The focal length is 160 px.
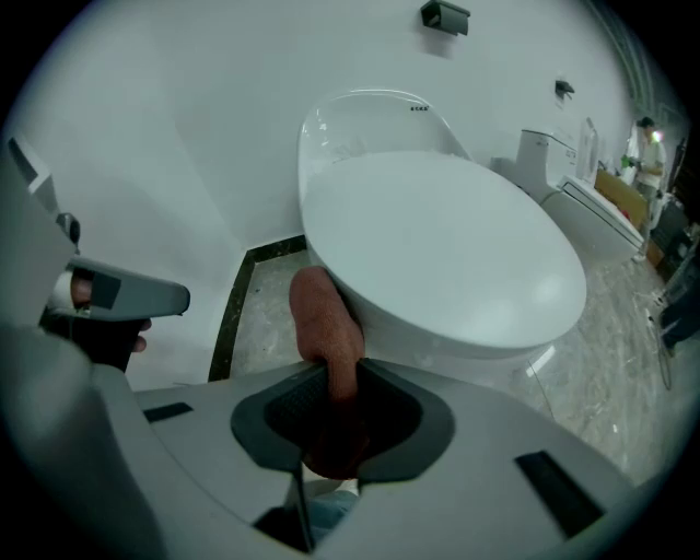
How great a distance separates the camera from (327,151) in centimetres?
33.4

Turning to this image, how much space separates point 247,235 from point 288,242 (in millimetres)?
219

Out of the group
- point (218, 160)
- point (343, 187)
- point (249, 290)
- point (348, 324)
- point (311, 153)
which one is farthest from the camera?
point (249, 290)

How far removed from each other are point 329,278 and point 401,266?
0.184 ft

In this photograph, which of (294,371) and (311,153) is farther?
(311,153)

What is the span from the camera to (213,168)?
0.518 metres

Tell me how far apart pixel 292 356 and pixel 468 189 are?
60.1cm

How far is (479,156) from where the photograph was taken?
0.632m

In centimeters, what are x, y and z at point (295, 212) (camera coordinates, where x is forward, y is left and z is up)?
(74.6, 25.9, 30.8)

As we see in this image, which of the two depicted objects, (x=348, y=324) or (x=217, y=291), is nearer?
(x=348, y=324)

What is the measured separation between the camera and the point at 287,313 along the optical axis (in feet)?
2.041

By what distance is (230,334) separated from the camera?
1.784ft

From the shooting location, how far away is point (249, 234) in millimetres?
772

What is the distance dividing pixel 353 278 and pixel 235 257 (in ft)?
2.783

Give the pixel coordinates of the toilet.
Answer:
(438,253)

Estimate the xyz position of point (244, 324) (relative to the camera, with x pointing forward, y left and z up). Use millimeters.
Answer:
(611, 441, -201)

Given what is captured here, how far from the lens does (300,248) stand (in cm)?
87.8

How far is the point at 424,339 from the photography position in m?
0.103
